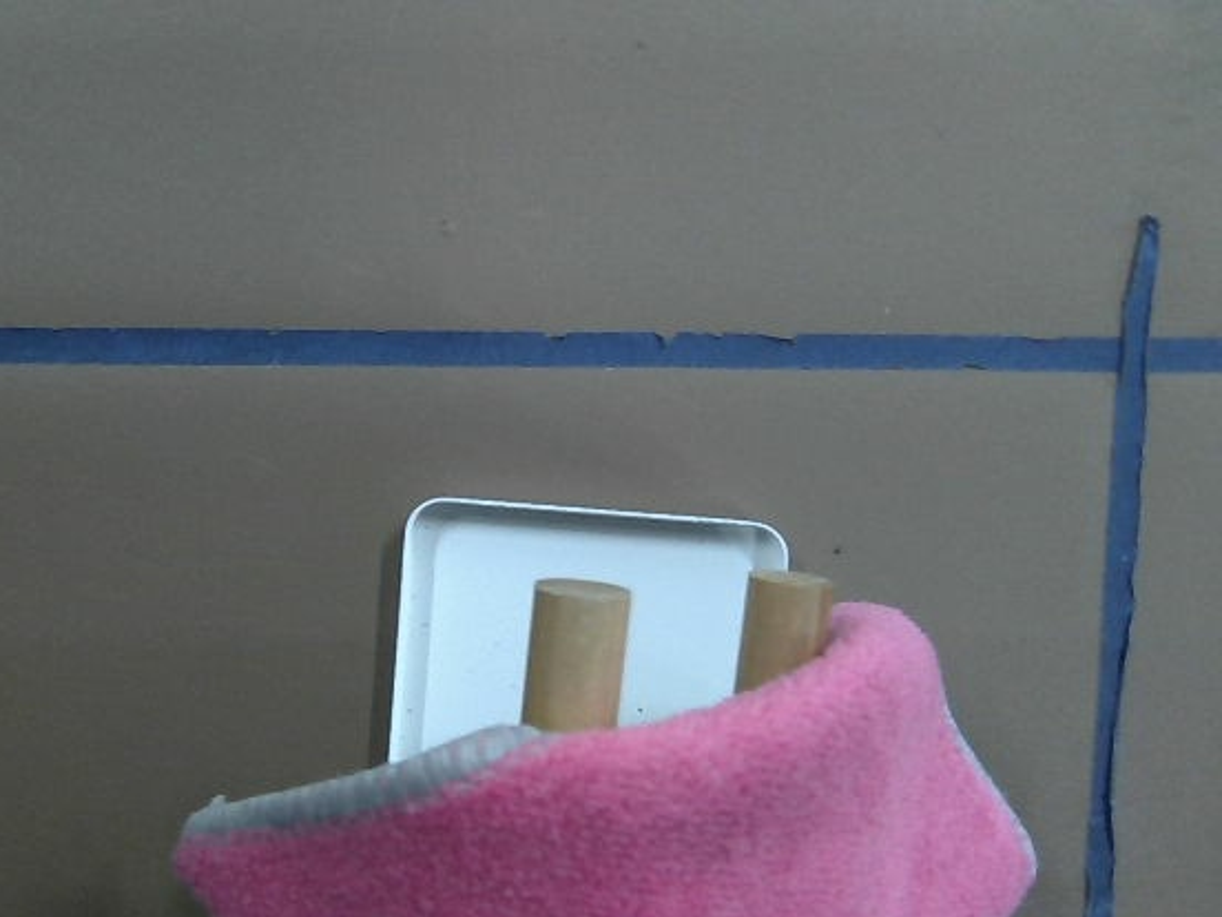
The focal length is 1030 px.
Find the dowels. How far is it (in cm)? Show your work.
Position in the image: (576, 656)
Endpoints: (569, 731), (584, 581)
Apparent size = √((584 − 569)² + (731 − 581)²) = 151 px
Actual size ≈ 2.3 cm
Depth = focal length × actual size ÷ apparent size = 1030 × 2.3 ÷ 151 = 15.7 cm
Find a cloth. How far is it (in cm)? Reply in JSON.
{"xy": [625, 887], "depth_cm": 15.4}
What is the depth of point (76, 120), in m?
0.276
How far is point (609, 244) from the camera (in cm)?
28.4
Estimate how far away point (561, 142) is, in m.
0.281
